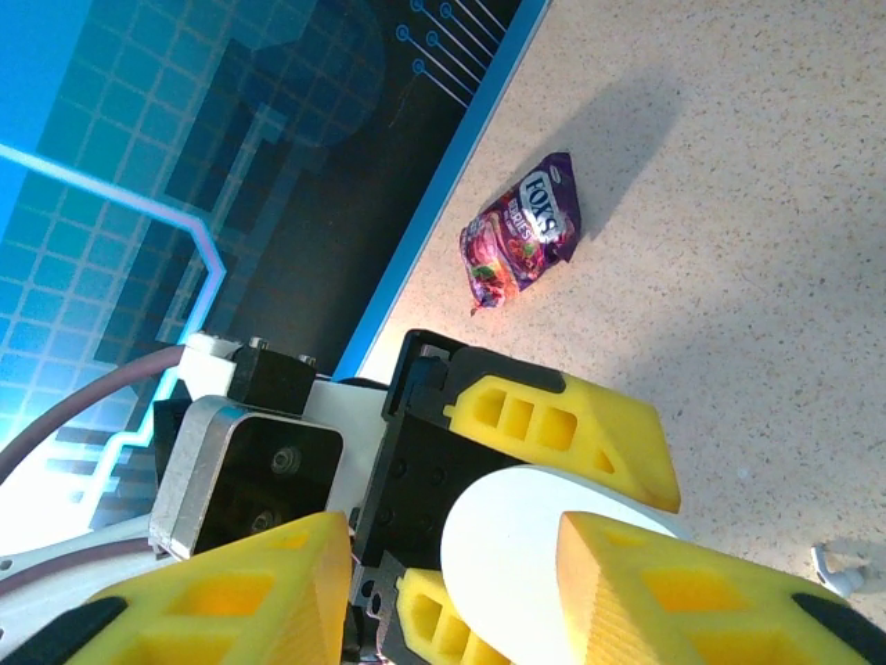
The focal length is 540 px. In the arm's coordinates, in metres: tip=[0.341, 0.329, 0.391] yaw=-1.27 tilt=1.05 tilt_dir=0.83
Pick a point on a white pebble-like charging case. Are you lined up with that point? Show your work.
White pebble-like charging case: pixel (518, 547)
Where the gripper would land if it went straight down: (544, 542)
Offset right in the picture ≈ -0.007 m
Offset up in the picture ≈ -0.001 m
Picture right, in the arm's axes = (cos(yaw), sin(yaw)) = (cos(-1.27), sin(-1.27)) = (0.296, -0.955)
Picture up, in the arm's axes = (-sin(yaw), cos(yaw)) = (0.955, 0.296)
Move = offset right · picture right + offset up · picture up = -0.007 · (0.296, -0.955) + (-0.001) · (0.955, 0.296) = (-0.003, 0.006) m
Target = tip + move = (0.341, 0.329) + (-0.003, 0.006) = (0.338, 0.335) m
Distance to move = √((-0.003)² + 0.006²) = 0.007 m
Lined up (within 0.02 m)? 0.007 < 0.02, so yes
